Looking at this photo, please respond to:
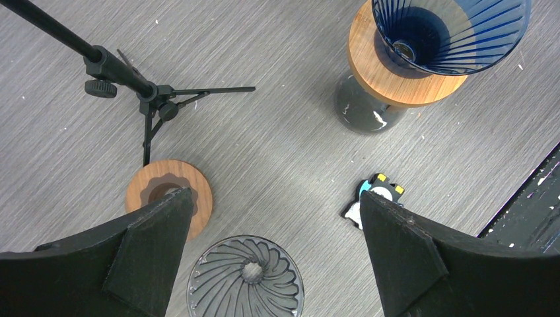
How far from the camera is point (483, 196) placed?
35.1cm

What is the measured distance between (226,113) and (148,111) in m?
0.096

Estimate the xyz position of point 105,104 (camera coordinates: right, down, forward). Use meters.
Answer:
(-0.230, -0.073, 0.373)

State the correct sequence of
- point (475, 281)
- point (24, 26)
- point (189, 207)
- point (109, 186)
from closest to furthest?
point (475, 281)
point (189, 207)
point (109, 186)
point (24, 26)

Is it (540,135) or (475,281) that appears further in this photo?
(540,135)

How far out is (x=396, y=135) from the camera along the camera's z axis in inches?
14.22

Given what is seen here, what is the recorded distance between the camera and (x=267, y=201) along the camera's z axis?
1.169ft

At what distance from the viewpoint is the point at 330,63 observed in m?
0.372

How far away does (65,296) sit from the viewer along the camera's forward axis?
6.2cm

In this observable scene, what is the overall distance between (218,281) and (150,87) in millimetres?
213

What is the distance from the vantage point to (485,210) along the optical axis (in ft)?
1.146

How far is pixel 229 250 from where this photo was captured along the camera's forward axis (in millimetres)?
286

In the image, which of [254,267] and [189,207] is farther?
[254,267]

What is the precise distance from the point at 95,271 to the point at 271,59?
345 millimetres

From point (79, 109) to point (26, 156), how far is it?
0.295 ft

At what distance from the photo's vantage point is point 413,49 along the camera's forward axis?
0.246 m

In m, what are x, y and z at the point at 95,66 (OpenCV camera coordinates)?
(-0.141, -0.072, 0.215)
